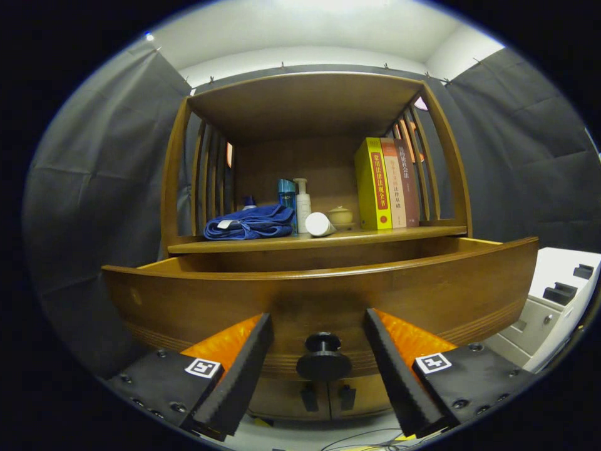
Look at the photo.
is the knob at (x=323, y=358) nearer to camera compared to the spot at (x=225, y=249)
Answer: Yes
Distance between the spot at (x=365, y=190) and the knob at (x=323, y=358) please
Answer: Straight-line distance, the spot at (x=365, y=190) to the knob at (x=323, y=358): 53.2 centimeters.
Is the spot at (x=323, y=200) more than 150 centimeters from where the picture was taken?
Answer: No
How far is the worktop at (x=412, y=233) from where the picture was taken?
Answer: The camera is separated from the worktop at (x=412, y=233) by 28.8 centimeters.
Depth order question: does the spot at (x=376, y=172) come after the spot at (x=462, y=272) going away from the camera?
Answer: Yes
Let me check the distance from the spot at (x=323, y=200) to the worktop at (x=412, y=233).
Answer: The actual distance between the spot at (x=323, y=200) and the worktop at (x=412, y=233) is close to 40.0 centimeters.
